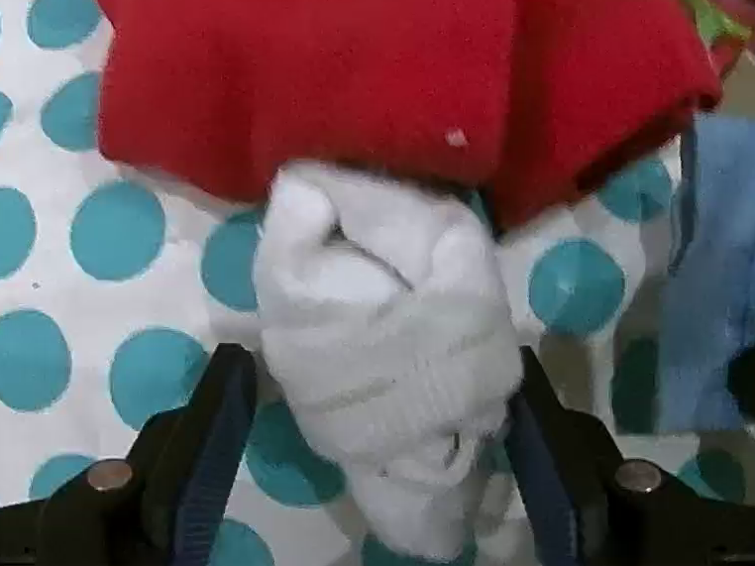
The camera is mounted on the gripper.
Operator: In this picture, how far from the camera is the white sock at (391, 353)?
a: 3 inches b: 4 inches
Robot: b
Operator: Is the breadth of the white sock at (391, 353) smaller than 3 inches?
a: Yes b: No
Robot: a
